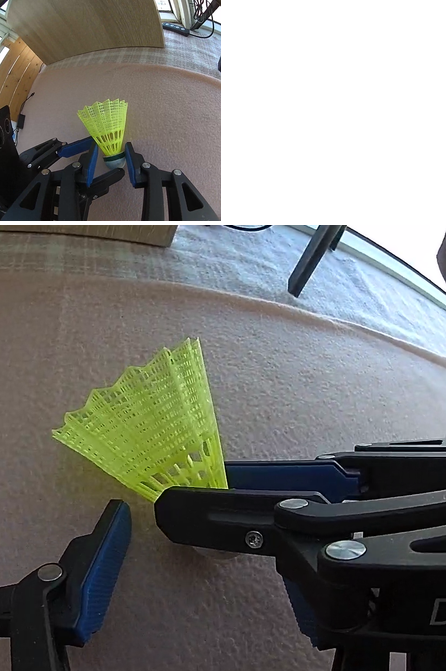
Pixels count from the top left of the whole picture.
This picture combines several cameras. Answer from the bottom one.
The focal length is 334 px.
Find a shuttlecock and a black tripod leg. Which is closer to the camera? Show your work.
Shuttlecock: pixel (150, 424), depth ≈ 11.5 cm
Black tripod leg: pixel (317, 240), depth ≈ 23.8 cm
Comparison: 11.5 < 23.8
Closer to the camera: shuttlecock
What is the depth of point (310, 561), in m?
0.061
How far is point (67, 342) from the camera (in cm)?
14.9
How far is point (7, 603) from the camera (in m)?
0.062
